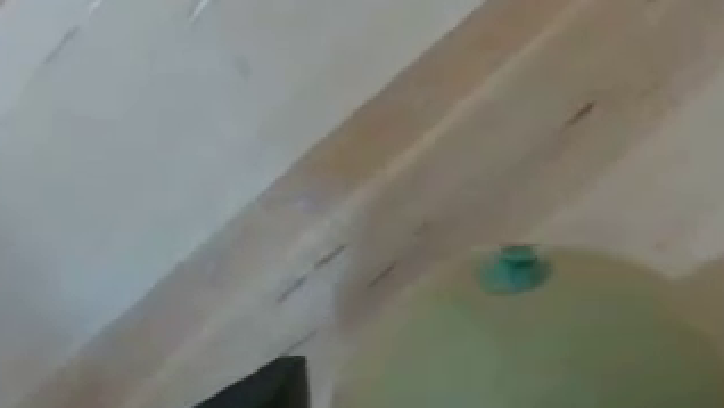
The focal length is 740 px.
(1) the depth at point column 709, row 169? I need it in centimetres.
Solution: Around 9 centimetres.
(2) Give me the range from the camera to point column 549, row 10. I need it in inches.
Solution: That's 4 inches.
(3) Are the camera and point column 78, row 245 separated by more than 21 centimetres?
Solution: No
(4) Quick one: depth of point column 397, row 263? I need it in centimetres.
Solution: Approximately 11 centimetres.
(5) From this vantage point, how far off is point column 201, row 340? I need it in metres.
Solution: The camera is 0.13 metres from point column 201, row 340.
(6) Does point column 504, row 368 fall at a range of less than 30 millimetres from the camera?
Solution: No
